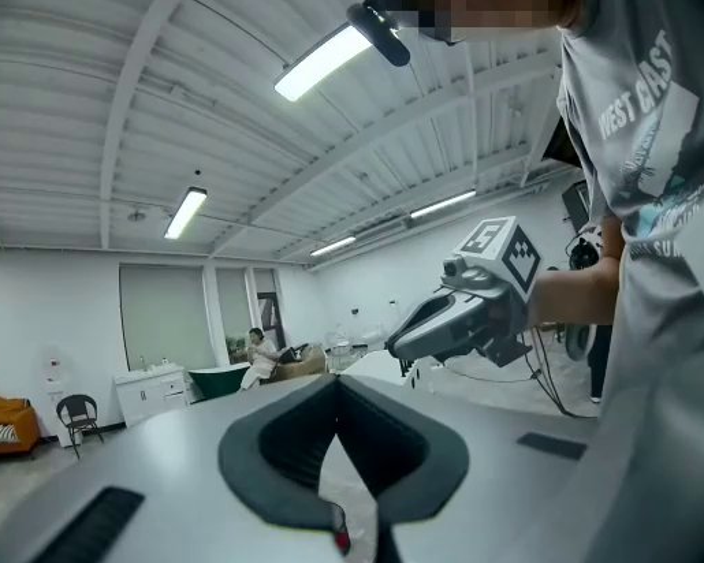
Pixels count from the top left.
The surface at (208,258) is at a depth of 3.5 metres.
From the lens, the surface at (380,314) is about 5.1 metres away.
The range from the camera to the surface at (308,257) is 5.2 metres.
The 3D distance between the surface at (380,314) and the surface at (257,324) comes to 2.9 metres.
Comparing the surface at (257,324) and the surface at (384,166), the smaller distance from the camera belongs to the surface at (384,166).
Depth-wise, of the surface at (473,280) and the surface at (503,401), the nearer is the surface at (473,280).
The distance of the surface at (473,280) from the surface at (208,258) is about 4.5 metres.
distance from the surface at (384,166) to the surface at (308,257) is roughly 3.2 metres
